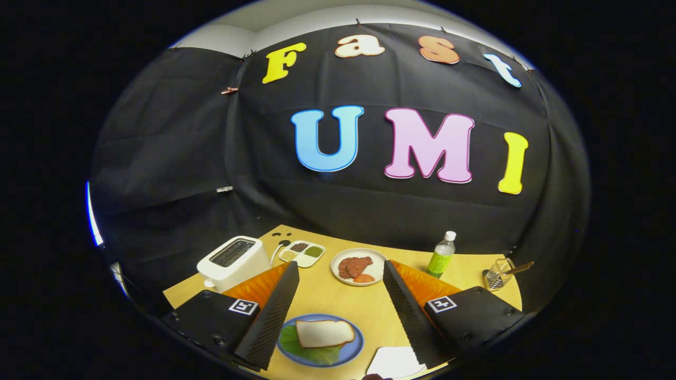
- the divided tray near <302, 254> z distance from camera (mm): 602
- Euclidean distance the white toaster near <233, 263> to the green bottle near <441, 255> (mm): 537
- distance from camera to the desk near <343, 301> (mm): 399
- direct distance the desk near <343, 301>–the divided tray near <302, 254> (mm): 269
- closer one (the spot at <303, 268>, the white toaster near <233, 263>): white toaster near <233, 263>
